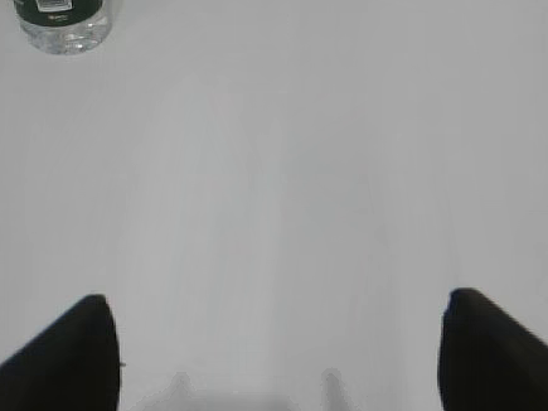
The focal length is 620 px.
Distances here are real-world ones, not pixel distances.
* **measured distance the point at [484, 377] to the point at [77, 133]:** 13.1 inches
* **proximity winner the point at [484, 377] vs the point at [77, 133]:** the point at [484, 377]
* **Distance (the point at [105, 280], the point at [219, 175]):** 3.5 inches
* **depth of the point at [105, 280]:** 12.9 inches
* **the point at [447, 199] depth:** 14.1 inches
